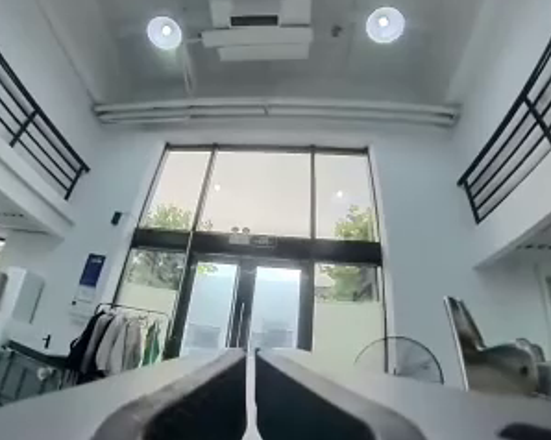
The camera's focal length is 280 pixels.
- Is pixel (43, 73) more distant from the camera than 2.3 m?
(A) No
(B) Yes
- (B)
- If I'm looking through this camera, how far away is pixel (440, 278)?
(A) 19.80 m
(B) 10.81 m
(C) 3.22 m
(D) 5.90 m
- (C)
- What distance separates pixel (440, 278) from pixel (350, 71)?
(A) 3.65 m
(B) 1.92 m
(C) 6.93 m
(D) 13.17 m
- (A)
